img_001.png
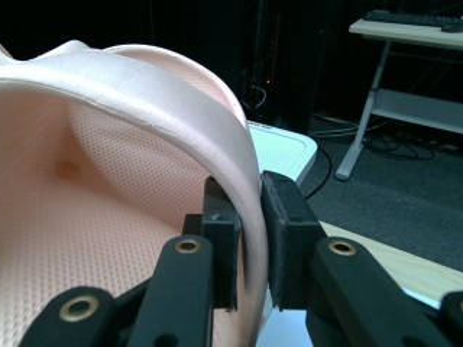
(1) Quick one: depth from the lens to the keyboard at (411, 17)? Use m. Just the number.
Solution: 1.40
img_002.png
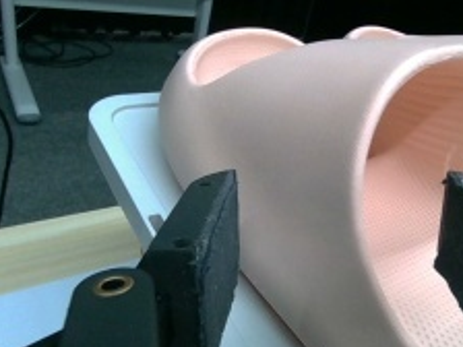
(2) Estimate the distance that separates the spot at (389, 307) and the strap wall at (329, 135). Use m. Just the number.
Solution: 0.05
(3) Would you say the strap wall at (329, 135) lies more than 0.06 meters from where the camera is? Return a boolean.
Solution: True
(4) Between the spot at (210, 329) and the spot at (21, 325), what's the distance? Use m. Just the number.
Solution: 0.28
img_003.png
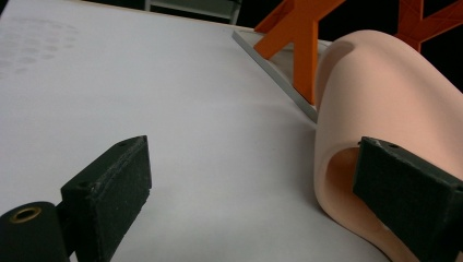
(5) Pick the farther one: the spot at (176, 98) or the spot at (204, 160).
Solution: spot at (176, 98)
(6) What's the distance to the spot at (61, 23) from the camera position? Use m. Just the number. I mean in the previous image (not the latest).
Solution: 2.12
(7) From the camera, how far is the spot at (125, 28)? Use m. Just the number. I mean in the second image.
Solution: 2.26
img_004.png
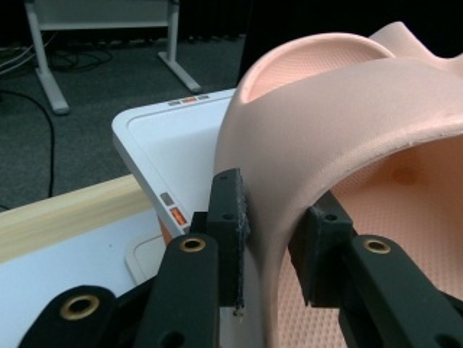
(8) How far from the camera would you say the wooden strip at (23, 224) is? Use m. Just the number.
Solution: 0.36
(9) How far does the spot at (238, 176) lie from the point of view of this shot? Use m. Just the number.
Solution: 0.11
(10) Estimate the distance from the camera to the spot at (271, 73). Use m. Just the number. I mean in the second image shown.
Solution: 0.16
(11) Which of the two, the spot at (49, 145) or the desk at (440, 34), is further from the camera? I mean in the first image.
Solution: desk at (440, 34)
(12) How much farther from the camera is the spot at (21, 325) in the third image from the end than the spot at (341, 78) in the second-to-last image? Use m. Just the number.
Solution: 0.14
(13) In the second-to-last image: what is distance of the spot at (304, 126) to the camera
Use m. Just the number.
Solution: 0.25
